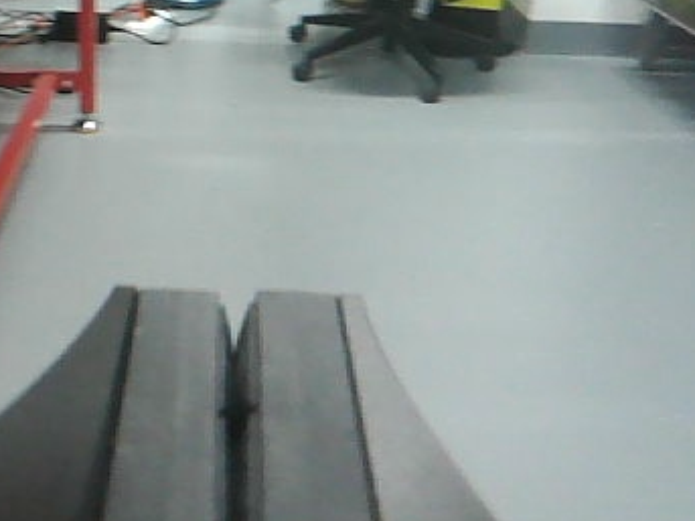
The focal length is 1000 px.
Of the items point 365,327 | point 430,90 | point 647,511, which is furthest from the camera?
point 430,90

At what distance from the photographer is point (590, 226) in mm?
2209

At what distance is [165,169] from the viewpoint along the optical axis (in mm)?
2288

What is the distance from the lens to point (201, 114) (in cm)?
263.3

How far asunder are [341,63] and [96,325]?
304.9 cm

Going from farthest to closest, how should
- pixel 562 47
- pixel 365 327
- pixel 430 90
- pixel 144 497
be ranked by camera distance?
pixel 562 47 > pixel 430 90 > pixel 365 327 > pixel 144 497

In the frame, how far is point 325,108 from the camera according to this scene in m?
2.731

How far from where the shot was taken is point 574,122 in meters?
2.764

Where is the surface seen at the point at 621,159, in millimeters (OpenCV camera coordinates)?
(665, -255, 2558)

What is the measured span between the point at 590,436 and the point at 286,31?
7.141 feet

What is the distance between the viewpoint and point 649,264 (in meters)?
2.077

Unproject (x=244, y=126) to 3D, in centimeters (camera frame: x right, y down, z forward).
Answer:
(-26.4, -34.6, 256.2)

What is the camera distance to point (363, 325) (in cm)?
12.2

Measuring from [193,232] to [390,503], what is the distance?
1.966 metres

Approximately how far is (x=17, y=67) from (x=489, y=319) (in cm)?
170.0

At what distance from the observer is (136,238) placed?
1983mm

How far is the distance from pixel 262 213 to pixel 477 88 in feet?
3.601

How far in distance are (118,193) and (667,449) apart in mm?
1196

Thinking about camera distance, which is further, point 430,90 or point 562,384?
point 430,90

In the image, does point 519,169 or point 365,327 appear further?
point 519,169

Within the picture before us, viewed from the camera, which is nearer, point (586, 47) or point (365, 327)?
point (365, 327)

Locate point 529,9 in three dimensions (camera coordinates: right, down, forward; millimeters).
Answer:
(589, -815, 3270)

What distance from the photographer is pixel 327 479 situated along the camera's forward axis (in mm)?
93
